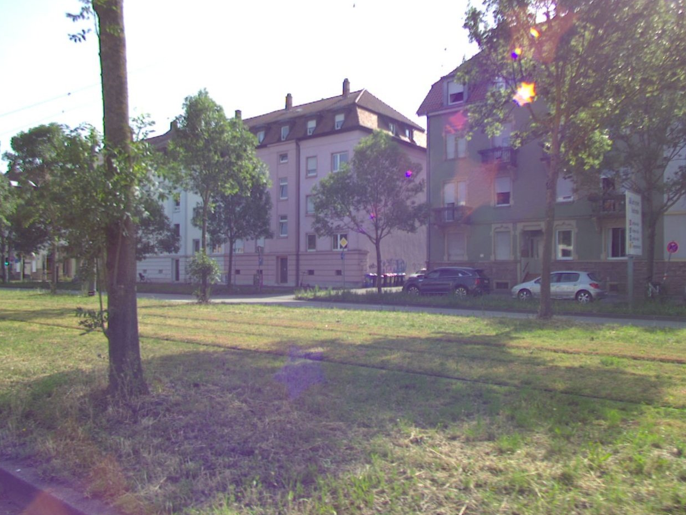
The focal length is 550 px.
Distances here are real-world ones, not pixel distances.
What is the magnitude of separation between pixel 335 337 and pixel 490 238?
2773 cm

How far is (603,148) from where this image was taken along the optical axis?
1555cm

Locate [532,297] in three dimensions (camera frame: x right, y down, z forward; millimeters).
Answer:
(8190, 1694, 24223)

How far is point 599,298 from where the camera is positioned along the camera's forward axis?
24369 millimetres

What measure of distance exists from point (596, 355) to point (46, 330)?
11105 millimetres

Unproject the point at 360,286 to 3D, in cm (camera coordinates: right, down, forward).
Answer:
(131, 213, 4238)

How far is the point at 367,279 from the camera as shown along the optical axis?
42642 mm

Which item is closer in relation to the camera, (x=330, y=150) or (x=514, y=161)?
(x=514, y=161)

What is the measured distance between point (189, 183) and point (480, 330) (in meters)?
48.1

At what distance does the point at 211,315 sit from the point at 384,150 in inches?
645

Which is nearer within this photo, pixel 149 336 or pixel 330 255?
pixel 149 336

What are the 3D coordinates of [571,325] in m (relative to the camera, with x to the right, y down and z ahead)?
(5.24, 1.50, 12.88)

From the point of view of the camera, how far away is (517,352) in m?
8.72

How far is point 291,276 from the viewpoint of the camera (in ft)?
152

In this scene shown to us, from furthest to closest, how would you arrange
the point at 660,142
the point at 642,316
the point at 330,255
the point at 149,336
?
1. the point at 330,255
2. the point at 660,142
3. the point at 642,316
4. the point at 149,336

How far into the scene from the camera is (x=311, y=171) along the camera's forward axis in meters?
45.8

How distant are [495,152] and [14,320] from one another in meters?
28.5

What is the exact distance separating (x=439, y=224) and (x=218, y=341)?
95.0 feet

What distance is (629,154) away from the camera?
2163 cm

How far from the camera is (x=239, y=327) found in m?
12.7

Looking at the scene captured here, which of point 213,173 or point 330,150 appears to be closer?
point 213,173

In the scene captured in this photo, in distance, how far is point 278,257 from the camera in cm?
4723

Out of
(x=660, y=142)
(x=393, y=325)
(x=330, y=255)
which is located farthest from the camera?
(x=330, y=255)
